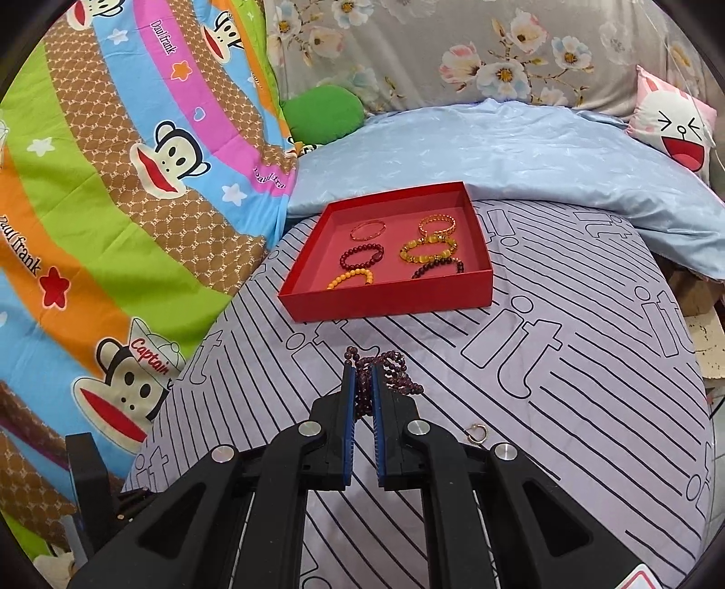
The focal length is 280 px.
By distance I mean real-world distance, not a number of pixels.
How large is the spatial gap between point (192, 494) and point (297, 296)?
10.90 inches

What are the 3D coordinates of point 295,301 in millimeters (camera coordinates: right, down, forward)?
(-80, -4, 321)

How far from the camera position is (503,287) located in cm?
29.5

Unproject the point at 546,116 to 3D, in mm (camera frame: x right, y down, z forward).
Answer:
(638, -658, 657)

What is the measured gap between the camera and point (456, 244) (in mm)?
359

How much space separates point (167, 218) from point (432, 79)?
1064 millimetres

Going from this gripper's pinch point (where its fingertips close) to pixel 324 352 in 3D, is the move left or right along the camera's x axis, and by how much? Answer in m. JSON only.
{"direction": "left", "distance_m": 0.045}

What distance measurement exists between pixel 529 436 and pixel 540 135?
77.1cm

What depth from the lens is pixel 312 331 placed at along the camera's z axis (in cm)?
33.6

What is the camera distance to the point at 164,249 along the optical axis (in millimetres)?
420

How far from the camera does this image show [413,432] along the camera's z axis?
2.78 inches

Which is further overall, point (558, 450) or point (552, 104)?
point (552, 104)

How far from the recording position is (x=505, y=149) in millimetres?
505

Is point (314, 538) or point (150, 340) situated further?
point (150, 340)

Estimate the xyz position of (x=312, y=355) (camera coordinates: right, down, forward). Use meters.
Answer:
(-0.057, 0.057, 0.309)

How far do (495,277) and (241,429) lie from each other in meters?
0.338

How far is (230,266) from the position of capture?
499 millimetres

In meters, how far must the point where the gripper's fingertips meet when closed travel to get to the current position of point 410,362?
0.146

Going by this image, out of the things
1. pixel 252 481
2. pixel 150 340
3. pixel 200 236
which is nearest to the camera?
pixel 252 481

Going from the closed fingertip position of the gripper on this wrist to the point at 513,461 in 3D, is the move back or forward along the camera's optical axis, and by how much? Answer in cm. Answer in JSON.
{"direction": "back", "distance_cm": 7.3}

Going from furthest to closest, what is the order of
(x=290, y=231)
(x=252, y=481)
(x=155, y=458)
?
(x=290, y=231)
(x=155, y=458)
(x=252, y=481)

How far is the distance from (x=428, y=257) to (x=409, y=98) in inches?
39.14

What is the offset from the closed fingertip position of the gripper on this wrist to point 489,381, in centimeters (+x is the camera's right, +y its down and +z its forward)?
(11.0, 3.2, 9.8)

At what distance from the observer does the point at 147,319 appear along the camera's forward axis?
0.368 m

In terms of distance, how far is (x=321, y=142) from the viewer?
94.7cm

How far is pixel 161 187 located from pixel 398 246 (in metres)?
0.495

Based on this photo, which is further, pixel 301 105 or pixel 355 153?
pixel 301 105
